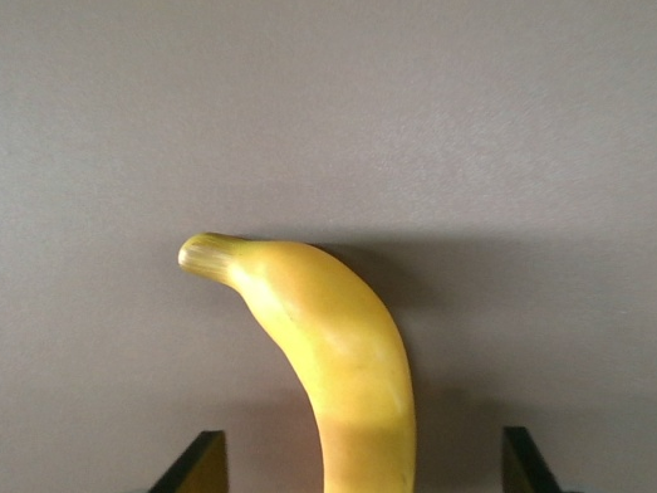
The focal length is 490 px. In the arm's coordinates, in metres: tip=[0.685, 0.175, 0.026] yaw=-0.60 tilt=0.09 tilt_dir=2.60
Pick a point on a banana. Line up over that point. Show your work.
Banana: at (336, 332)
Where the gripper would land: (366, 441)
Error right in the image ≈ -0.009 m
Error up in the image ≈ 0.038 m
Image right, in the arm's axes = (cos(yaw), sin(yaw)) = (cos(-0.60), sin(-0.60)) = (0.825, -0.565)
Image up, in the arm's axes = (-sin(yaw), cos(yaw)) = (0.565, 0.825)
Move = error right × image right + error up × image up = -0.009 × (0.825, -0.565) + 0.038 × (0.565, 0.825) = (0.014, 0.036) m
New position = tip + move = (0.685, 0.175) + (0.014, 0.036) = (0.699, 0.211) m
Distance to move = √(0.014² + 0.036²) = 0.039 m
Lined up before the move (within 0.02 m)? 0.039 ≥ 0.02, so no
